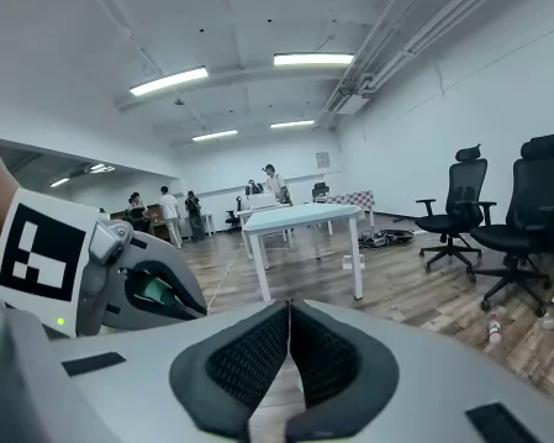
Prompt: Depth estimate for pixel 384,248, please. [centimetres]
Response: approx. 221.0 centimetres

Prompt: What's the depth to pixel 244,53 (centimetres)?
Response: approx. 258.2 centimetres

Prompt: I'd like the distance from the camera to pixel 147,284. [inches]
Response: approx. 6.6 inches

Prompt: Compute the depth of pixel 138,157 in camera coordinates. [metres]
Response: approx. 3.736 metres

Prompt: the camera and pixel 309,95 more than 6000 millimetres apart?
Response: no

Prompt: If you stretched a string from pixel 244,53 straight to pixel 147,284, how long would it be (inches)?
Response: approx. 153.8 inches

